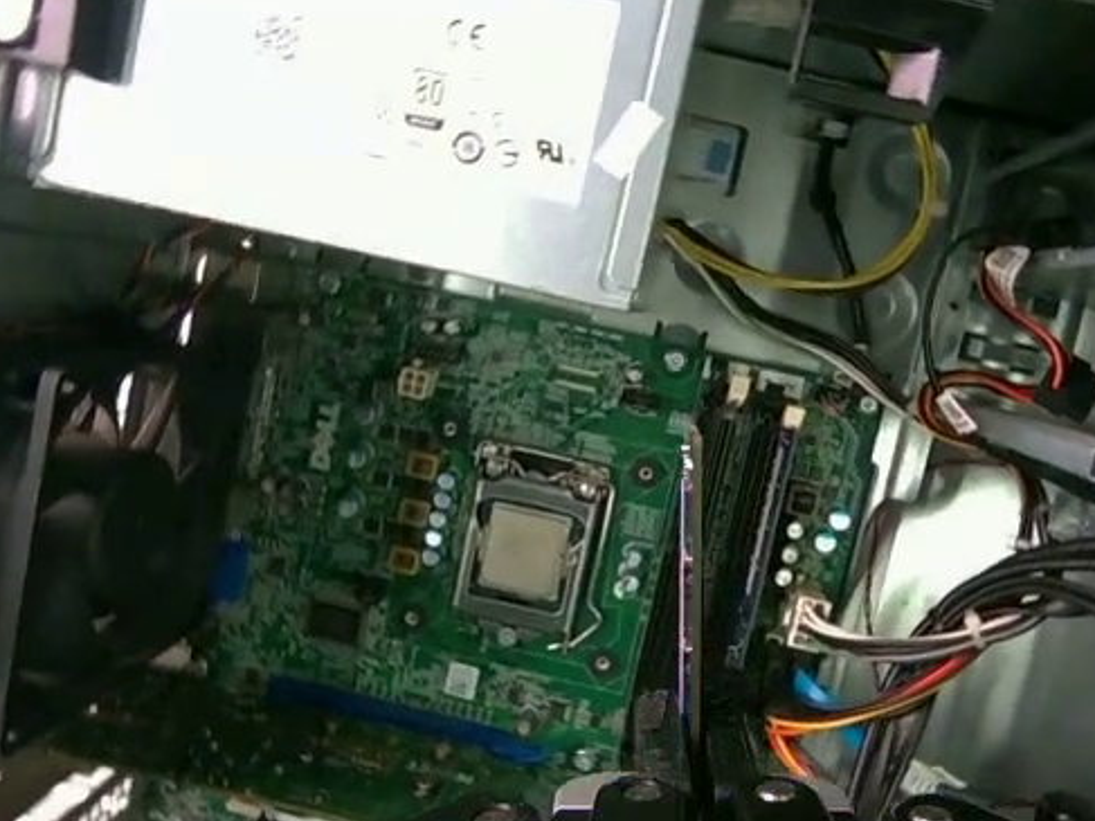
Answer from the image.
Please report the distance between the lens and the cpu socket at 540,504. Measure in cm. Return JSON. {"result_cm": 33.0}
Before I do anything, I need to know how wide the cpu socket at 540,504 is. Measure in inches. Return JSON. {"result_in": 1.9}
